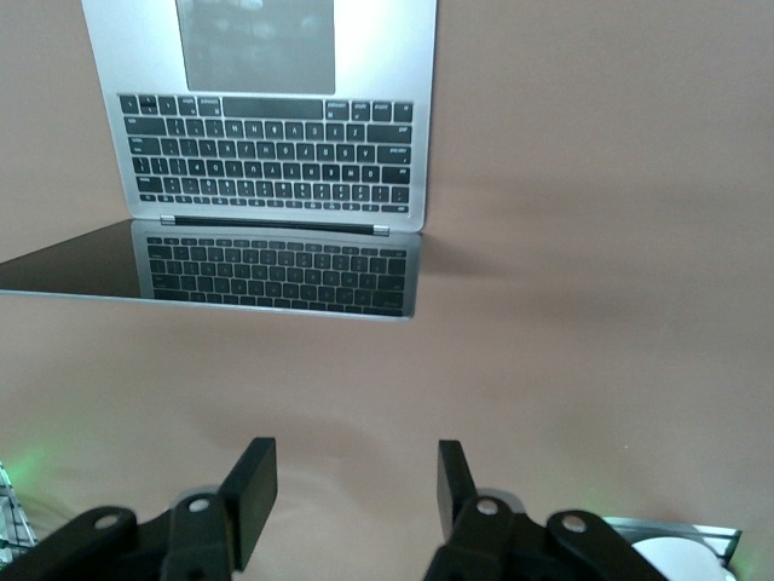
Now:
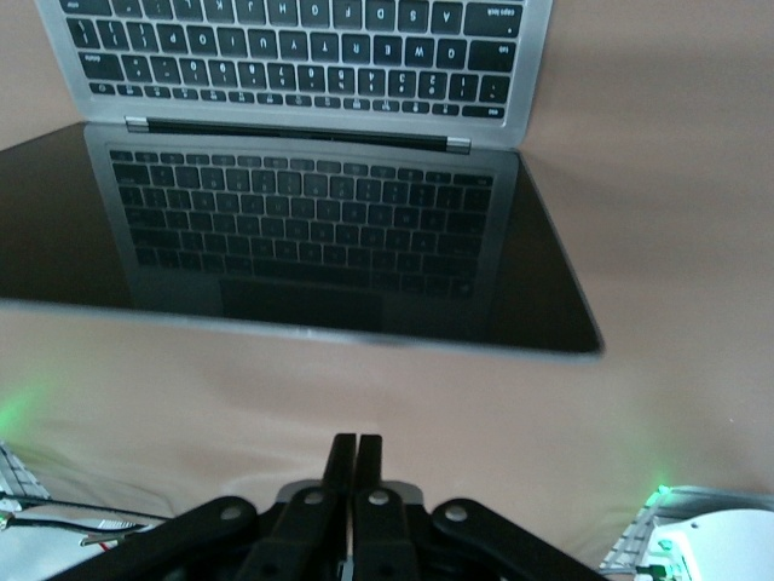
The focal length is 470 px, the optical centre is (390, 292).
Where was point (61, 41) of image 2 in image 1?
[126, 170]
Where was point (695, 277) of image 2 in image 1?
[564, 322]
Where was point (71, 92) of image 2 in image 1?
[127, 200]
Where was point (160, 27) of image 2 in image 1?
[189, 161]
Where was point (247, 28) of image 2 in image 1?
[243, 161]
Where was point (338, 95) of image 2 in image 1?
[300, 199]
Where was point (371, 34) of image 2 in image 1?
[320, 163]
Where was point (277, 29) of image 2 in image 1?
[262, 161]
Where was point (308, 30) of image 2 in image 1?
[282, 162]
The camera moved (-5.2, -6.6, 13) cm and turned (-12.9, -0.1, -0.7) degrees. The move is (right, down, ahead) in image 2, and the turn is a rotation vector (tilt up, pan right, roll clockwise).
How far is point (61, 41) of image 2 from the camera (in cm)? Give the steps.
In image 1: (126, 170)
Lens distortion: small
With the camera's turn undone = (126, 170) rotated by (12.9, 0.1, 0.7) degrees = (105, 44)
Parallax in x = 105 - 61 = 44 px
Pixels from centre = 105 - 390 = -285 px
Depth = (focal length × move right - pixels from centre × move ahead) / parallax = (470 × (-5.2) - (-285) × 13) / 44 = (-2444 - (-3705)) / 44 = 1261 / 44 = 28.7 cm
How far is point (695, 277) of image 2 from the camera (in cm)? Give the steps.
In image 1: (564, 322)
Lens distortion: small
With the camera's turn undone = (564, 322) rotated by (12.9, 0.1, 0.7) degrees = (567, 218)
Parallax in x = 567 - 695 = -128 px
Pixels from centre = 567 - 390 = 177 px
Depth = (focal length × move right - pixels from centre × move ahead) / parallax = (470 × (-5.2) - 177 × 13) / (-128) = (-2444 - 2301) / (-128) = -4745 / (-128) = 37.1 cm
